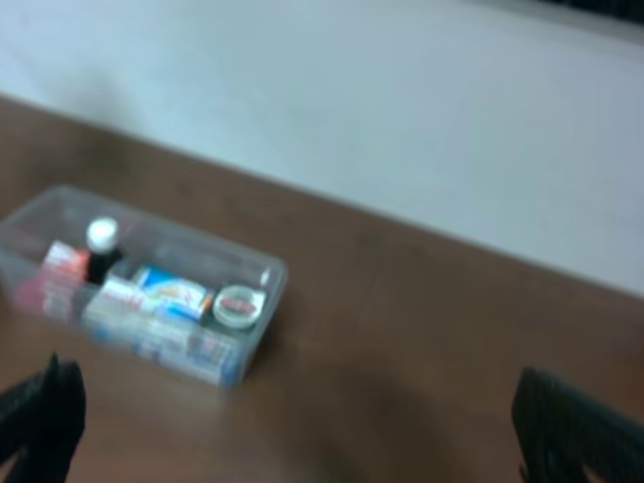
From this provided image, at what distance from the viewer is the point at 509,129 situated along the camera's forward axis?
0.670m

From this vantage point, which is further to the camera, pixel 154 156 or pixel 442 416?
pixel 154 156

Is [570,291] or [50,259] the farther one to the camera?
[570,291]

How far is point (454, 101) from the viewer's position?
664 mm

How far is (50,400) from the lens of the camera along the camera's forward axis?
0.260 feet

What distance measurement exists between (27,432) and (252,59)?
704 mm

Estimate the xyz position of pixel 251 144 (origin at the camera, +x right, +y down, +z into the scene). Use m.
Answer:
(-0.129, -0.177, 0.788)

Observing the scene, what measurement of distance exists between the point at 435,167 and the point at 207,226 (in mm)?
388

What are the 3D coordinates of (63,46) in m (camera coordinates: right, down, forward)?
(-0.468, -0.354, 0.757)

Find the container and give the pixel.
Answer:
(255,315)

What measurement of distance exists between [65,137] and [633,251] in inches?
40.76

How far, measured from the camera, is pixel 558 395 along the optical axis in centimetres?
8.3

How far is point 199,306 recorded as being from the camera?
52.7cm

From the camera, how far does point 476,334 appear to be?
63.4cm

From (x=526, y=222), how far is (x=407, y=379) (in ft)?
1.237

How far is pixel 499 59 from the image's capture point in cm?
61.6

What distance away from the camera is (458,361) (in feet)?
1.936

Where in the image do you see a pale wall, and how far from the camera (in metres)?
(409, 122), 0.699 metres

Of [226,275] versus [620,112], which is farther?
[620,112]
